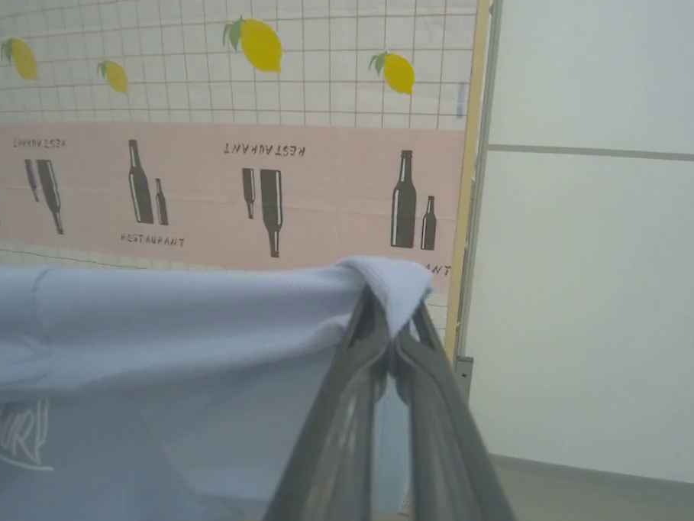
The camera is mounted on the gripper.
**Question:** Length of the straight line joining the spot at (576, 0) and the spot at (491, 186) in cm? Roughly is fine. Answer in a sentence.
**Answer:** Measured in 3D, the distance from the spot at (576, 0) to the spot at (491, 186) is 38 cm.

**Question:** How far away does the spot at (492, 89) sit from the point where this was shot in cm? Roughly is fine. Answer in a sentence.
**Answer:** From where the picture was taken, the spot at (492, 89) is about 72 cm away.

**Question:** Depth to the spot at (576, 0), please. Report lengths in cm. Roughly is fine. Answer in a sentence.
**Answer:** Measured from the camera, the spot at (576, 0) is 65 cm away.

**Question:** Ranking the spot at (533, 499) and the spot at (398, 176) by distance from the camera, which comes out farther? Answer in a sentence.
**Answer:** Of the spot at (533, 499) and the spot at (398, 176), the one with the larger depth is the spot at (533, 499).

